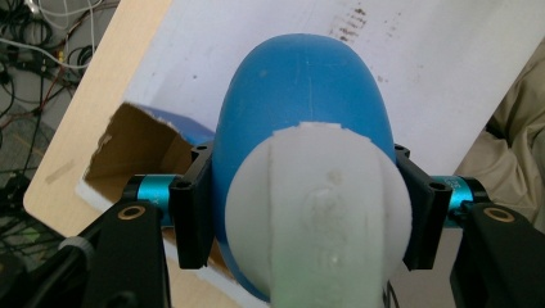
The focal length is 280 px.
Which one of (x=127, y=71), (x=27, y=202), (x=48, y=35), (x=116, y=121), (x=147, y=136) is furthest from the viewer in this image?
(x=48, y=35)

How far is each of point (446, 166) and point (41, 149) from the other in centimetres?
155.0

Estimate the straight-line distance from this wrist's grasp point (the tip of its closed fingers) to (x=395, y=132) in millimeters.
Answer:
345

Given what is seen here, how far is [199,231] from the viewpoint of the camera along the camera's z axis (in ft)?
0.265

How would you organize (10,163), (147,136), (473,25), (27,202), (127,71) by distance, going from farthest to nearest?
(10,163) → (27,202) → (127,71) → (473,25) → (147,136)

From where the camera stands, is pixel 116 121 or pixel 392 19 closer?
pixel 116 121

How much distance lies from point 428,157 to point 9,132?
1652mm

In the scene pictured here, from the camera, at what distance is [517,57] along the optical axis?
389mm

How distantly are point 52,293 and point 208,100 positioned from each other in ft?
1.306

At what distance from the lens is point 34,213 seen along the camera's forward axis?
1.647 feet

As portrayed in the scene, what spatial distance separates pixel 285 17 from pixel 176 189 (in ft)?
1.335

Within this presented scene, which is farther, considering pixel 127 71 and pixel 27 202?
pixel 27 202

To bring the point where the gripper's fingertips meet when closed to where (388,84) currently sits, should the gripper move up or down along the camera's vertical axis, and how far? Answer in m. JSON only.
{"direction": "up", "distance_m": 0.110}

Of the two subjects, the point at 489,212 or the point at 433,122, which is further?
the point at 433,122

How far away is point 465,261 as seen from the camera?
0.228 feet

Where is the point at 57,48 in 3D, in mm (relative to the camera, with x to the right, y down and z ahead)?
(-912, -449, 1171)

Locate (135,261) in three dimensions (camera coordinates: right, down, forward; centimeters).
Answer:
(-2.8, 2.2, 5.6)

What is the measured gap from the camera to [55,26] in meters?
1.164

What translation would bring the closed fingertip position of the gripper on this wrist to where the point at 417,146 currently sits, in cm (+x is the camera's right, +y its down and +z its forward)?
(20.2, -1.8, 29.4)

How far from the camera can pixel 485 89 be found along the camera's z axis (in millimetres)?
395

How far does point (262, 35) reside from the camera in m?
0.423

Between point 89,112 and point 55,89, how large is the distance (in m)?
0.990

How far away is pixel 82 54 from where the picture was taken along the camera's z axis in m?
1.159

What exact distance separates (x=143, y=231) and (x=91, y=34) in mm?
1402

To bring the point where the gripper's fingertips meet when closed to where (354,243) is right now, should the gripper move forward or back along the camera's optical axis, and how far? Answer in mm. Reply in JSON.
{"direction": "back", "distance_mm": 62}

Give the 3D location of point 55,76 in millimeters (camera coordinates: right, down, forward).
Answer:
(-937, -336, 1196)

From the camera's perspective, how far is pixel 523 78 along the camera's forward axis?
500 millimetres
